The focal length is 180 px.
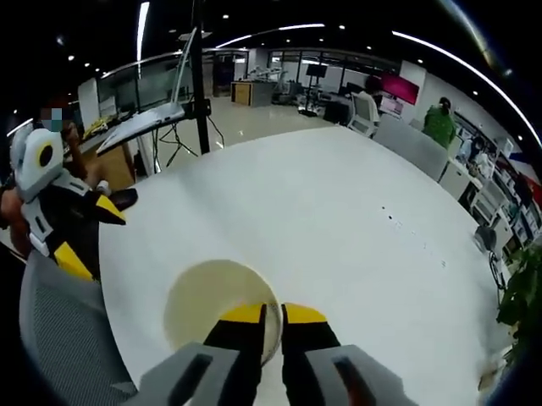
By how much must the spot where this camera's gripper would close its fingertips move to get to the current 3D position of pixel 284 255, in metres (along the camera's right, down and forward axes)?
(0.010, 0.006, 0.160)

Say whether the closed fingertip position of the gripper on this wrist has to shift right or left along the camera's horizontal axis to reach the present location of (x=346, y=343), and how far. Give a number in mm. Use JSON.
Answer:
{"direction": "right", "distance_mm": 93}

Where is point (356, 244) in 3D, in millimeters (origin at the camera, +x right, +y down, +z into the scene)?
(161, 52, 312)

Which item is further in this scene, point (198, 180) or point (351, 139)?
point (351, 139)

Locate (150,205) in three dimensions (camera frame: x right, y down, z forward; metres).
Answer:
(-0.283, -0.030, 0.343)

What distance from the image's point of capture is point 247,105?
4107mm

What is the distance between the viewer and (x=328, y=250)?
300 mm

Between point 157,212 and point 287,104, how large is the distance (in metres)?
5.339

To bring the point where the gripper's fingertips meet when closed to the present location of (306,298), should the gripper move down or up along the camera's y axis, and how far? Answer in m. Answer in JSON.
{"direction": "down", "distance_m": 0.062}

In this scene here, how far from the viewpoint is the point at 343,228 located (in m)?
0.338

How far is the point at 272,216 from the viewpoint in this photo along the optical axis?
0.348 metres

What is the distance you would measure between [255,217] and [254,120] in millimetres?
3472

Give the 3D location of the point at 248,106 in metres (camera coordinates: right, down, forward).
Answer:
(-0.641, -3.018, 4.124)

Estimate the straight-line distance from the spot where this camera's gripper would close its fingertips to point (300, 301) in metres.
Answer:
0.128

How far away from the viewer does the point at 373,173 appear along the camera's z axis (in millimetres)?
524

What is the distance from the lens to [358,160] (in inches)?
22.93

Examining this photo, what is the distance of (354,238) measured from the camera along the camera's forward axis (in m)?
0.323

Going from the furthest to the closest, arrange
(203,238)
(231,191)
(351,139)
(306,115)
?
(306,115)
(351,139)
(231,191)
(203,238)

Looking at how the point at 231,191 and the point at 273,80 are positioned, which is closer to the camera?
the point at 231,191

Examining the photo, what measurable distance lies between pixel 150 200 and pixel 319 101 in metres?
4.988

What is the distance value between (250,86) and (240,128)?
2032mm

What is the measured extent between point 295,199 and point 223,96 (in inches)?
240.87

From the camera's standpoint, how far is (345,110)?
126.23 inches

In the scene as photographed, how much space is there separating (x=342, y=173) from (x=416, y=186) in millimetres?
359

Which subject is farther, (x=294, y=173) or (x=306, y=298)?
(x=294, y=173)

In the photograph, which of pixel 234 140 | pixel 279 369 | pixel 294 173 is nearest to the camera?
pixel 279 369

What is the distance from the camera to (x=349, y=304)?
230mm
